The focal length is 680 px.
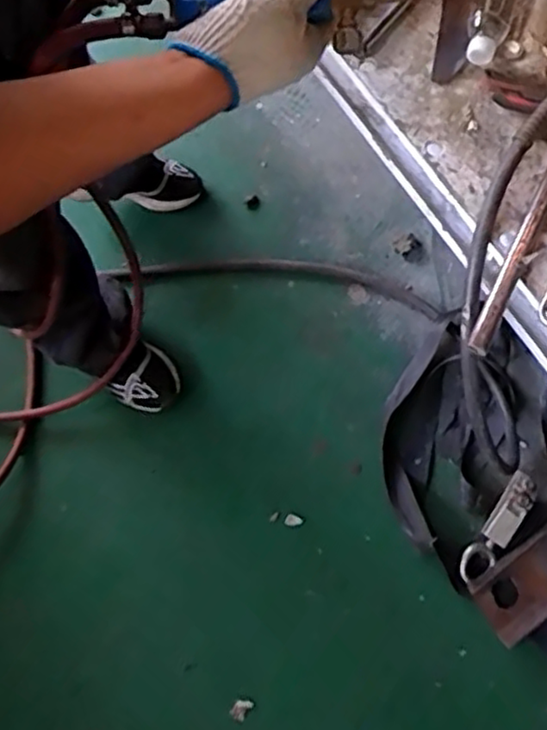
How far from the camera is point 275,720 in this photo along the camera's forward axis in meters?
1.261

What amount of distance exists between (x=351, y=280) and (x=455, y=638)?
2.103ft

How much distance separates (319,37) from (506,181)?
1.162ft

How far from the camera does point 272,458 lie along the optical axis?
125.9cm

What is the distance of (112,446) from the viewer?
50.62 inches

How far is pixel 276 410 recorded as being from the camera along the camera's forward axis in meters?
1.273

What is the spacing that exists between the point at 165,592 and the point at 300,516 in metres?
0.375

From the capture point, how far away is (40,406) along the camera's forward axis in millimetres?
1283

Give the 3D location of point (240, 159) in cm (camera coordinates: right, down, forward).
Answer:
(-6.9, -43.2, 139.3)

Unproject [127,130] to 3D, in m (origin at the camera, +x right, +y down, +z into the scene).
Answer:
(-0.098, -0.158, 0.453)

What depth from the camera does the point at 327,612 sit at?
1.213 metres

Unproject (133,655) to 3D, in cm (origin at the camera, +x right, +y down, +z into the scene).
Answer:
(-25.0, 52.4, 137.2)

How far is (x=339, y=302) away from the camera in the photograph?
51.56 inches

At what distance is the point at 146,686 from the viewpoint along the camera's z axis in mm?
1301

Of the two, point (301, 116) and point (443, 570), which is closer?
point (443, 570)

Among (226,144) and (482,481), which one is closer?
(482,481)

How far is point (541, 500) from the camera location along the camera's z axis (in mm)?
1175

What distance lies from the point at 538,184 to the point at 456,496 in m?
0.622

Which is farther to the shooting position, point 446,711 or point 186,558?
point 186,558

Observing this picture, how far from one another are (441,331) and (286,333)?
0.969 ft

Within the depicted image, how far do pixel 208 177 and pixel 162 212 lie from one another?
0.121 m

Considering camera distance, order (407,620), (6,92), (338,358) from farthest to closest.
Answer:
(338,358), (407,620), (6,92)

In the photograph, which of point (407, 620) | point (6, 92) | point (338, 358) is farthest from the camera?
point (338, 358)
